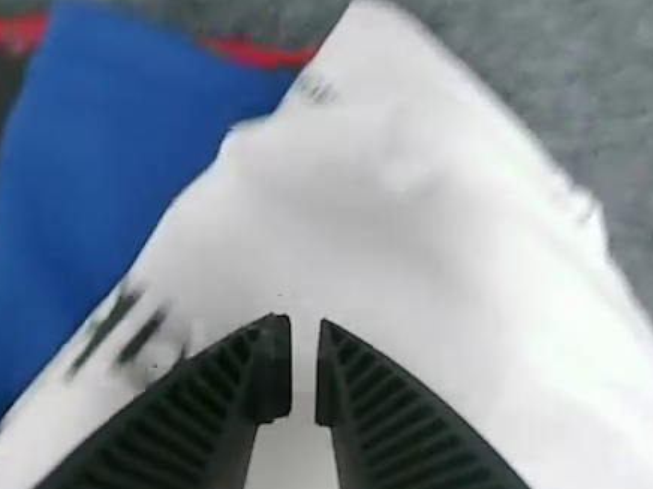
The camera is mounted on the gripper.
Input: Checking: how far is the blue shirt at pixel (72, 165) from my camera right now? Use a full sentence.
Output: In this image, the depth of the blue shirt at pixel (72, 165) is roughly 12 centimeters.
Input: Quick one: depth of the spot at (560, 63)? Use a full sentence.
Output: The spot at (560, 63) appears at a camera distance of 25 centimeters.
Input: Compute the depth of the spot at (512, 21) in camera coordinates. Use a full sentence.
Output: From where the picture was taken, the spot at (512, 21) is about 24 centimeters away.
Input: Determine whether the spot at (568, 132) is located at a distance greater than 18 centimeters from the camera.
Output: yes
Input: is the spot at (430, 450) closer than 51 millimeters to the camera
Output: no
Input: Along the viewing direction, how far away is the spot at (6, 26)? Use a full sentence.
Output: Looking through the camera, the spot at (6, 26) is about 16 centimeters away.
